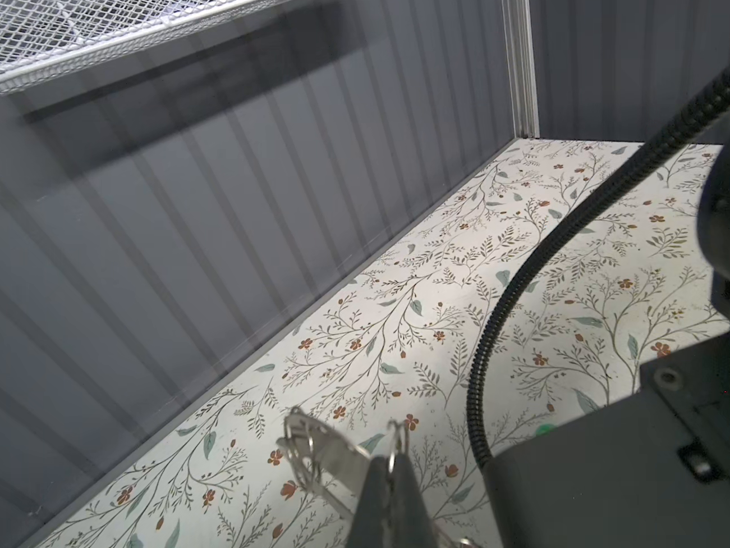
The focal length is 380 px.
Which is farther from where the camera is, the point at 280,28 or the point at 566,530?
the point at 280,28

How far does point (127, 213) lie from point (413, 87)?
458 millimetres

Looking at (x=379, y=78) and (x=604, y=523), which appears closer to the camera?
(x=604, y=523)

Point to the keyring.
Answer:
(324, 458)

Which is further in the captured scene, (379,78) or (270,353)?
(379,78)

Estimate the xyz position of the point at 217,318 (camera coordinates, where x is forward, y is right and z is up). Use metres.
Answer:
(0.528, -0.197, -0.055)

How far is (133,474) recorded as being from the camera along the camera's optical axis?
449 millimetres

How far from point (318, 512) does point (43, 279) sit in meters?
0.349

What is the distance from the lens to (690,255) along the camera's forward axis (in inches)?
15.87

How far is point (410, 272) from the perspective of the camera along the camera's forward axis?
556 millimetres

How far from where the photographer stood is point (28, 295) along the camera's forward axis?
0.402m

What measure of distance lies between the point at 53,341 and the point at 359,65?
19.62 inches

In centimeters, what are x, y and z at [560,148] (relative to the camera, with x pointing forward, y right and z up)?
(68.6, 37.3, 22.3)

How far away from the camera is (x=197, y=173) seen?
464 mm

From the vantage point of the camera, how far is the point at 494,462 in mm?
101

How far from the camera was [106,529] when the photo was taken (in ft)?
1.330

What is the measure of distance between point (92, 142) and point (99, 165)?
22 mm

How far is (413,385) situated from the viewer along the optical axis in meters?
0.406
